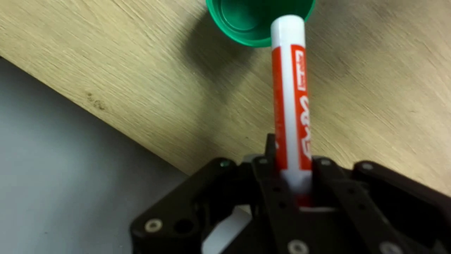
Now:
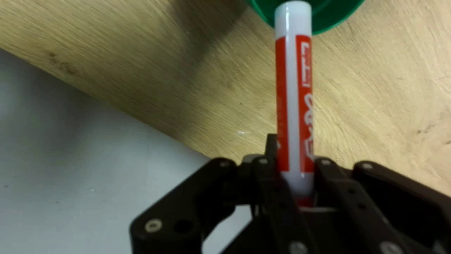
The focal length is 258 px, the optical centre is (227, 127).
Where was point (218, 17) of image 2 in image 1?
[218, 59]
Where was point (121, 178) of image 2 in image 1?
hidden
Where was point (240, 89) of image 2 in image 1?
[244, 122]
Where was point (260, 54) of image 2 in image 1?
[259, 90]
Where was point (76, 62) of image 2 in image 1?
[106, 100]
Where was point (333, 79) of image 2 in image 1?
[337, 112]
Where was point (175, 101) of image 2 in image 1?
[185, 134]
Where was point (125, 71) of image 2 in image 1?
[144, 107]
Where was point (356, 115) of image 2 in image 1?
[372, 151]
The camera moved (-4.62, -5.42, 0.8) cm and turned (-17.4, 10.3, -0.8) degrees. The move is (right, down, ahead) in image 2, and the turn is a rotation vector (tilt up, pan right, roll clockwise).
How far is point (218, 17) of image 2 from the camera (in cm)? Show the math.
Match in image 1: (218, 59)
Lens distortion: small
Corrected for the turn = (218, 59) rotated by (17.4, -10.3, 0.8) degrees = (167, -39)
Parallax in y = -39 − 17 = -56 px
Pixels from centre = -39 − 127 = -166 px
Depth = (focal length × move down − pixels from centre × move ahead) ÷ parallax = (258 × (-5.42) − (-166) × 0.8) ÷ (-56) = (-1398.36 − (-132.8)) ÷ (-56) = -1265.56 ÷ (-56) = 22.6 cm
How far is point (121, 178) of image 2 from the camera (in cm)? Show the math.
Match in image 1: hidden, so can't triangulate
Depth ≈ 56.6 cm
